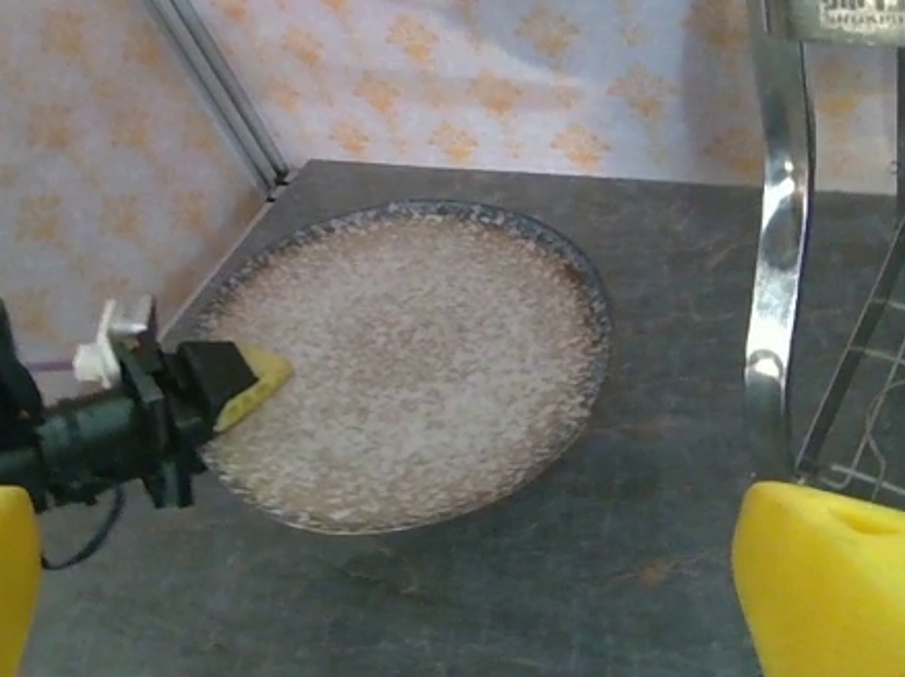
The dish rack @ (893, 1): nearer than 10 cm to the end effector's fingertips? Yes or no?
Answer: No.
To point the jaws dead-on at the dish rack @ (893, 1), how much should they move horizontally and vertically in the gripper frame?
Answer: Right 14.5 cm, up 2.9 cm.
